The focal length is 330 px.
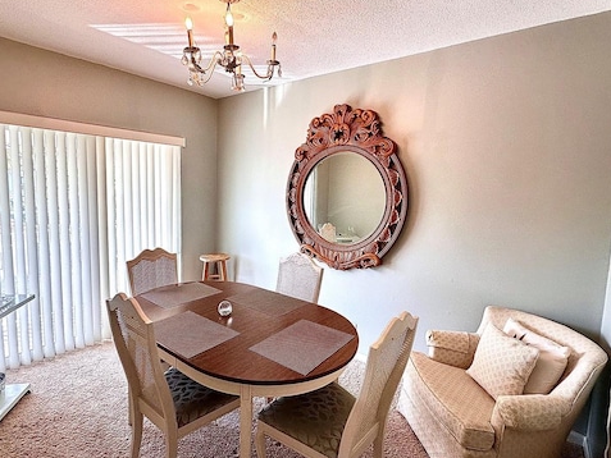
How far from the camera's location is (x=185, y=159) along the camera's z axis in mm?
3601

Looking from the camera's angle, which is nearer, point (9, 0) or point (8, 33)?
point (9, 0)

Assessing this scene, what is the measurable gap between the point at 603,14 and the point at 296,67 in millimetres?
1971

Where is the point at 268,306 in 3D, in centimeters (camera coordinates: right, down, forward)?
(-26, 51, 214)

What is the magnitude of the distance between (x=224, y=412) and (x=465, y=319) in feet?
6.02

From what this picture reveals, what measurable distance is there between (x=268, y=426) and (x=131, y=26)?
99.0 inches

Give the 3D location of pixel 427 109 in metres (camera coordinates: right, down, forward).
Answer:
(0.92, -0.92, 2.58)

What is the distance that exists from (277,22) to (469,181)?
5.62 ft

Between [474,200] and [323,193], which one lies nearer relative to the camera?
[474,200]

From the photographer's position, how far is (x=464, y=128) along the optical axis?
2.44 meters

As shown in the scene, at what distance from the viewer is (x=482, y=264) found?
245cm

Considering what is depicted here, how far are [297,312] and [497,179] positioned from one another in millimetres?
1634

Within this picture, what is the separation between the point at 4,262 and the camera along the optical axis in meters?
2.29

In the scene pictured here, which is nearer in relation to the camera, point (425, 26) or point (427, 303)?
point (425, 26)

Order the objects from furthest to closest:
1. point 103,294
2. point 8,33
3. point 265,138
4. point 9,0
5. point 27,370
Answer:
point 265,138
point 103,294
point 27,370
point 8,33
point 9,0

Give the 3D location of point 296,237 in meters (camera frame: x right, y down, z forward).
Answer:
(-0.11, 0.08, 3.31)

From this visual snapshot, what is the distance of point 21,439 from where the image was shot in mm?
1821

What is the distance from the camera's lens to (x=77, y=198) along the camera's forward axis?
268 centimetres

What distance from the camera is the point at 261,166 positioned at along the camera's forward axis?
357 centimetres

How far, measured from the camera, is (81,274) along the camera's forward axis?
9.12 ft

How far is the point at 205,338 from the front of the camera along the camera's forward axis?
1.65m

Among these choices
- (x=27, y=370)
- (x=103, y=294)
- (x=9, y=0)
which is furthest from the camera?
(x=103, y=294)

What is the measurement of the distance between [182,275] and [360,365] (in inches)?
85.4
